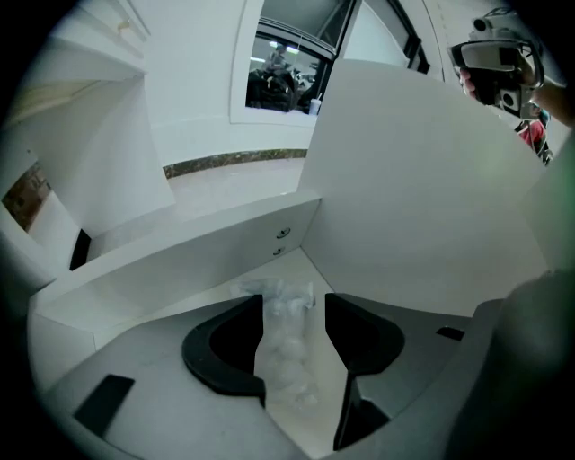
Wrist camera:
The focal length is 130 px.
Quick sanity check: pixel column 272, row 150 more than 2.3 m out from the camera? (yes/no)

no

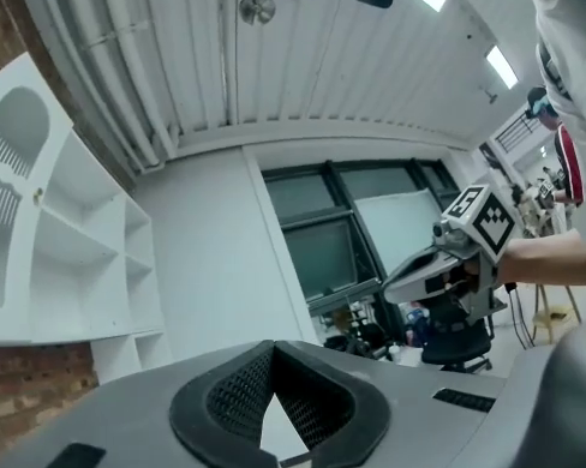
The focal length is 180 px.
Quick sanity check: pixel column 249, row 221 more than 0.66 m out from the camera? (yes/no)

yes

